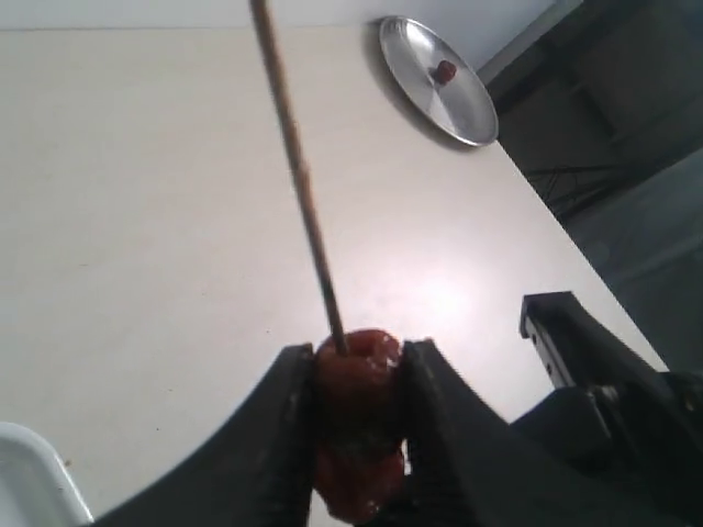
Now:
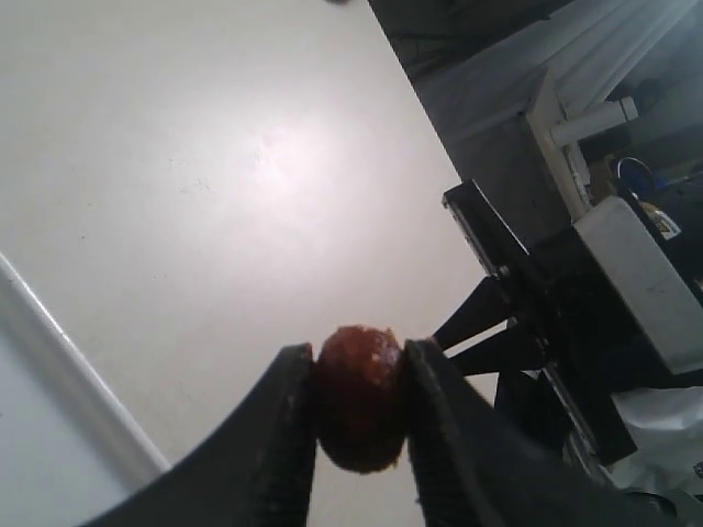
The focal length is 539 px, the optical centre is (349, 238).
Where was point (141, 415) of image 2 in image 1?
out of view
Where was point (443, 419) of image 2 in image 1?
on the gripper
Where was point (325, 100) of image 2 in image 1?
[449, 247]
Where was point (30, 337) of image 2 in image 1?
out of view
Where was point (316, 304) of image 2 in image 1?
hidden
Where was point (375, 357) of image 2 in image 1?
moved
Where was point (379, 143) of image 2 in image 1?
[518, 289]
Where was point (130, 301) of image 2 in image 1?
hidden
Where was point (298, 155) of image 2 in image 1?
[415, 310]
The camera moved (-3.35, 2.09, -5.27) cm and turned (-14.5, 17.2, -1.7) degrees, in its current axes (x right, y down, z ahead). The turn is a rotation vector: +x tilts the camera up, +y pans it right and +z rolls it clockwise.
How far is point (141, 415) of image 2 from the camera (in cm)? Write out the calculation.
Same point in image 1: out of view, so can't triangulate
Estimated depth ≈ 29.0 cm
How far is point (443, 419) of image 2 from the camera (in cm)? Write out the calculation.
Same point in image 1: it moves with the camera, so can't triangulate
Estimated depth ≈ 8.3 cm
